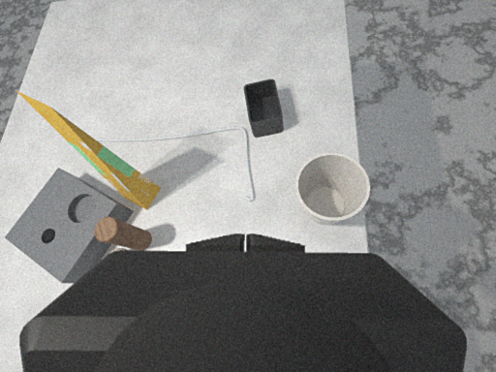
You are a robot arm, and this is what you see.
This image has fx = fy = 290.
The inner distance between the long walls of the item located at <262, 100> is 0.040m.
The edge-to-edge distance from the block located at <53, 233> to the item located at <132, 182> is 0.010m.
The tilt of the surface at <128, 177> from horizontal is 90°.
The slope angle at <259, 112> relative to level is 0°.
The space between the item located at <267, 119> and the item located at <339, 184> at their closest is 0.090m.
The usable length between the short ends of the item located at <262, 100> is 0.061m.
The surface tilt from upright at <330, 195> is 89°.
